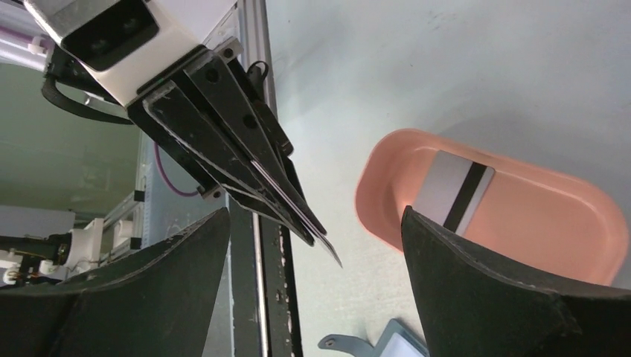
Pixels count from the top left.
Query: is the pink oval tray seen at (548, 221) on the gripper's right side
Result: yes
